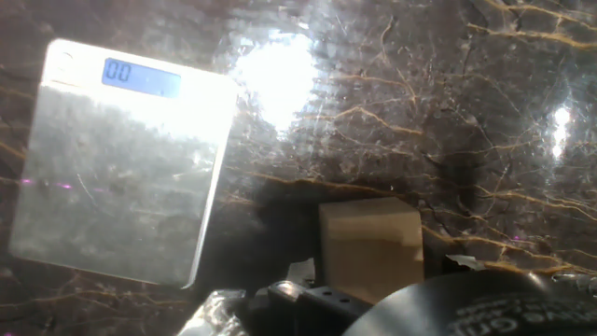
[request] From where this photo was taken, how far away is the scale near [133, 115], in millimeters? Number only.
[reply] 240
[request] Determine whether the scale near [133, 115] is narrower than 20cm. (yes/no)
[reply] yes
